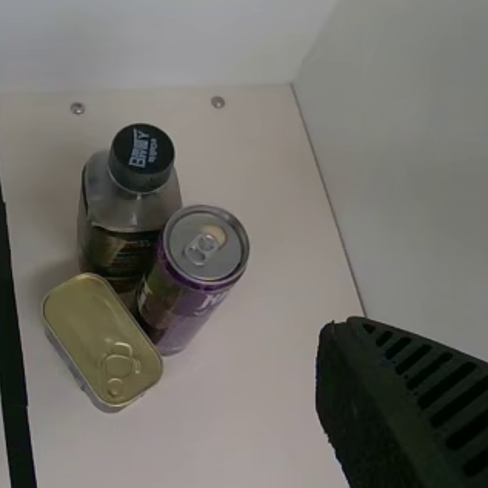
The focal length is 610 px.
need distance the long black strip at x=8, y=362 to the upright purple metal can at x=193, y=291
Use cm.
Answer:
Roughly 18.0 cm
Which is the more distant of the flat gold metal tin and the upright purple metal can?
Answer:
The flat gold metal tin
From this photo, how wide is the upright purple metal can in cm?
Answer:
Roughly 4.6 cm
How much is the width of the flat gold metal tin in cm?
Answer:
Roughly 5.8 cm
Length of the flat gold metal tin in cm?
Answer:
Roughly 10.2 cm
